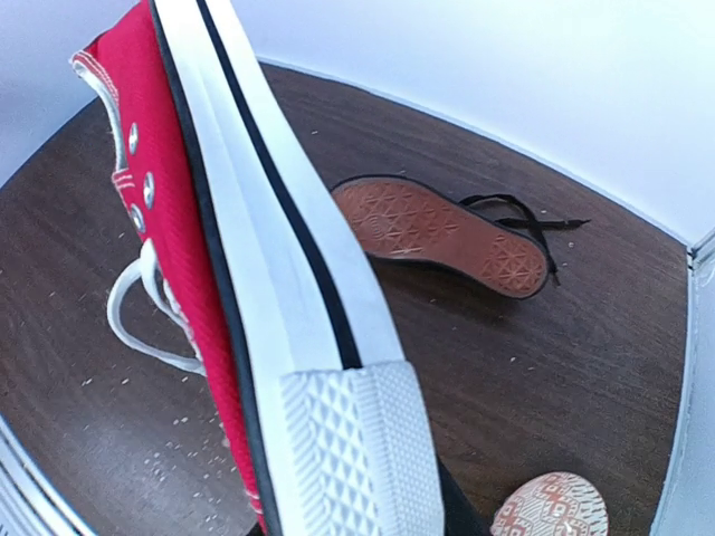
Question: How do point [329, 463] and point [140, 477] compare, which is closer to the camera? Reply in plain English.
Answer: Point [329, 463], by the look of it.

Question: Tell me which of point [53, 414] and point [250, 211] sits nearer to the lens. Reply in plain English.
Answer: Point [250, 211].

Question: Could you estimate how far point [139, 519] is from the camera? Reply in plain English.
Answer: Maybe 0.265 metres.

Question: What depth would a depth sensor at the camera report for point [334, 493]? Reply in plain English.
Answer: Point [334, 493] sits about 0.053 metres away.

